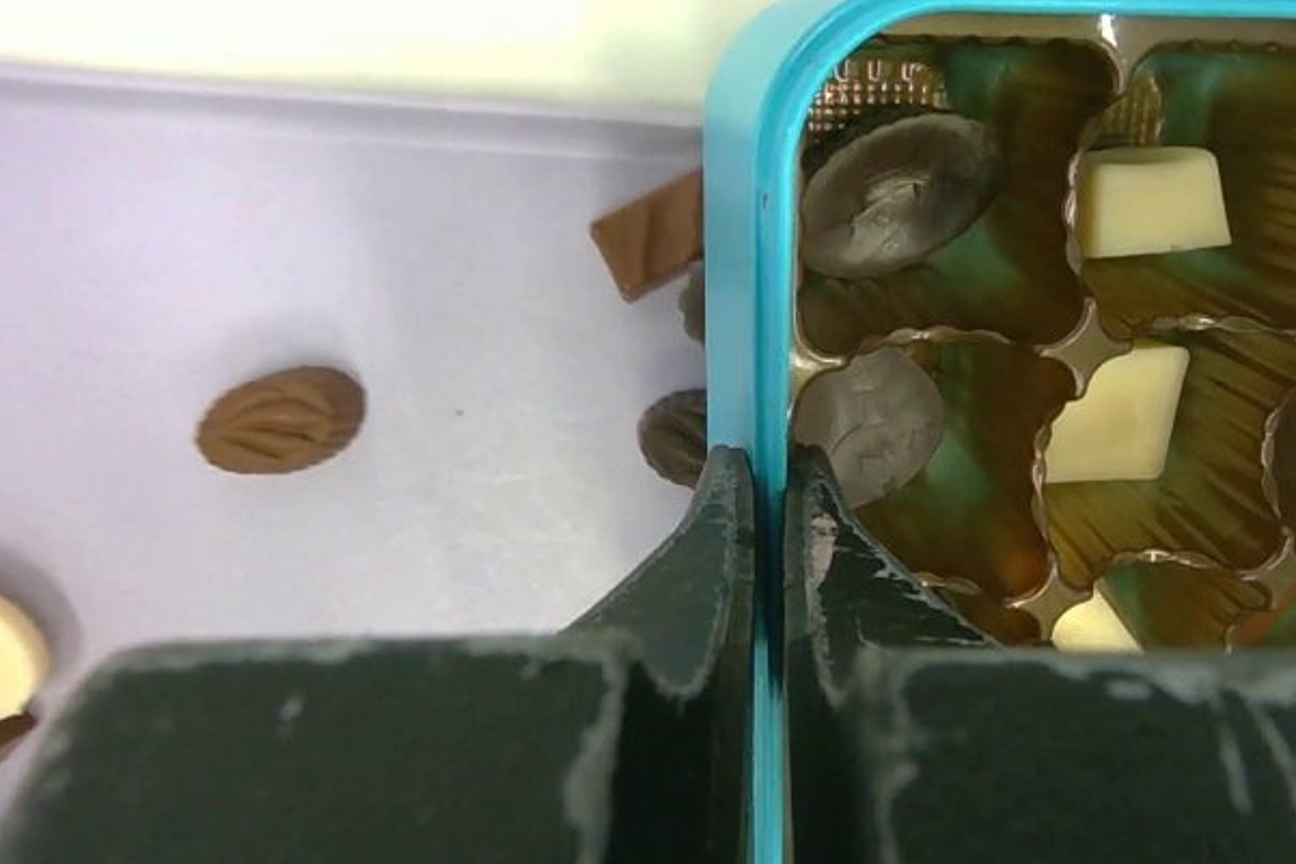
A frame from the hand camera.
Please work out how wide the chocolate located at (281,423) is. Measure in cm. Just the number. 2.2
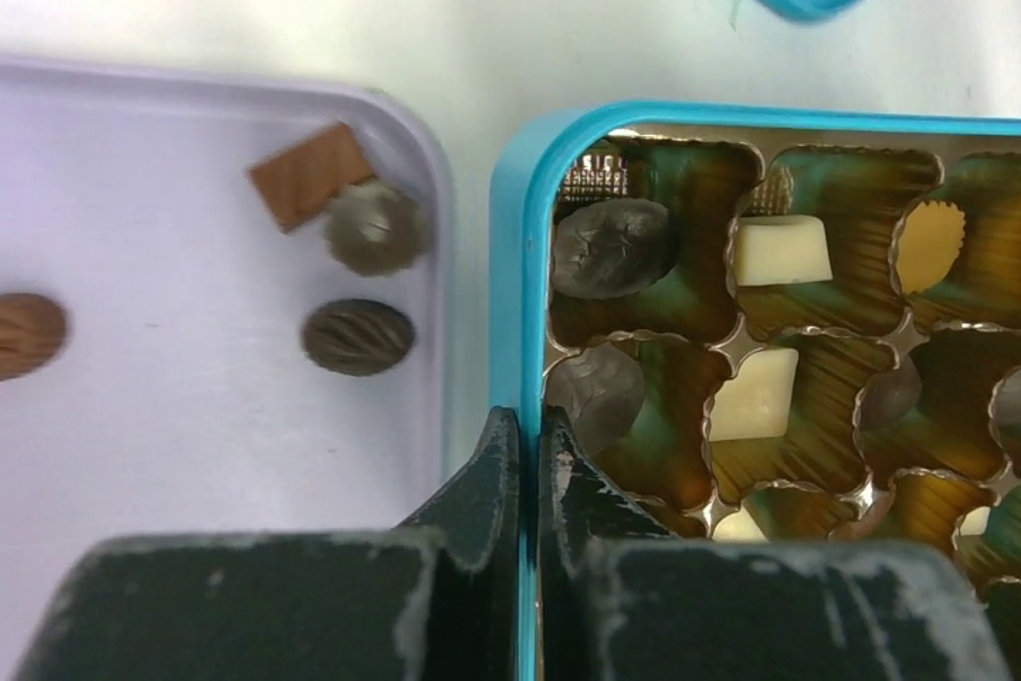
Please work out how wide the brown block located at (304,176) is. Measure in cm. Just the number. 1.9
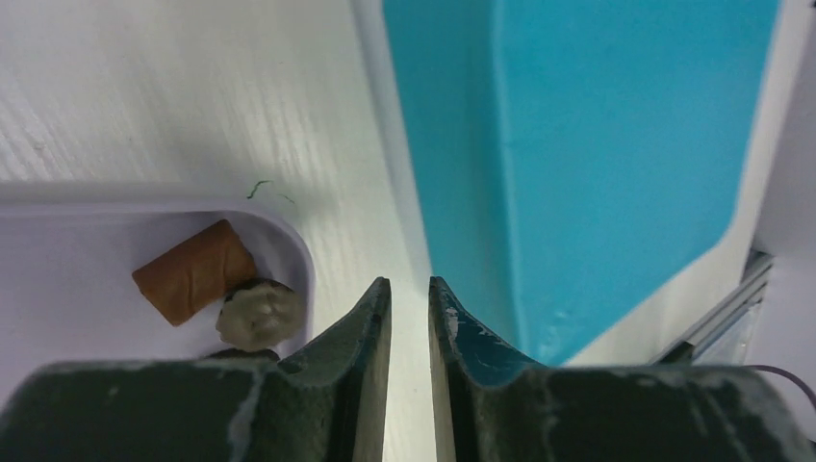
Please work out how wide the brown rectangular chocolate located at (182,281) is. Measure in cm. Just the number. 2.2
